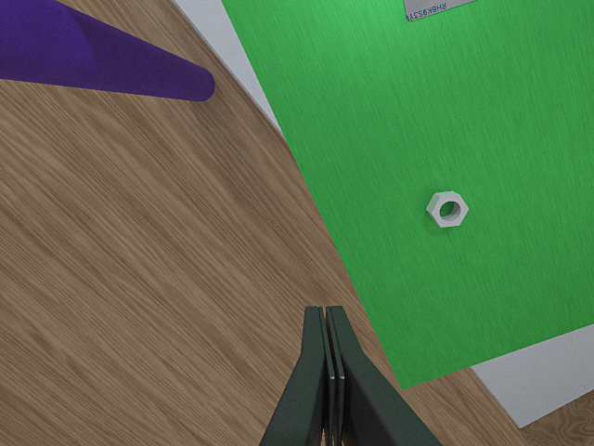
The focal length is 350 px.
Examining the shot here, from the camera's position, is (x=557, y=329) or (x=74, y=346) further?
(x=74, y=346)

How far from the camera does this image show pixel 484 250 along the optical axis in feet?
0.995

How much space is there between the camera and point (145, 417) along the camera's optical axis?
1.303m

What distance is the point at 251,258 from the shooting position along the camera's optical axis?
3.619 feet

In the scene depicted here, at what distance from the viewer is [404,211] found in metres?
0.295

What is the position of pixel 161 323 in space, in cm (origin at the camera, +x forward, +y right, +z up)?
(118.1, -45.6, -34.0)

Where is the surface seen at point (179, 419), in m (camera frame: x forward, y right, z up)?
(1.302, -0.437, -0.730)

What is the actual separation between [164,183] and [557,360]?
98.3 centimetres

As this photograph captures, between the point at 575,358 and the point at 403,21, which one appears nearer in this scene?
the point at 403,21

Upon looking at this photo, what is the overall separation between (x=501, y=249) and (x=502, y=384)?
0.473 feet

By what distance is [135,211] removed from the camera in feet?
3.496

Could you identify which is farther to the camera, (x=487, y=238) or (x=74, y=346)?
(x=74, y=346)

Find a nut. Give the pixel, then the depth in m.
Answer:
(456, 212), 0.287 m

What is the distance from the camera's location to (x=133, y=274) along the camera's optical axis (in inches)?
44.45

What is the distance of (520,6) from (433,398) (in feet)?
4.289

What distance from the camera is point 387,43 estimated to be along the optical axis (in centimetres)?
25.7

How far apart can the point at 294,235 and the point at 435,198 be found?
2.640 ft

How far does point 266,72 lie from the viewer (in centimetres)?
26.5
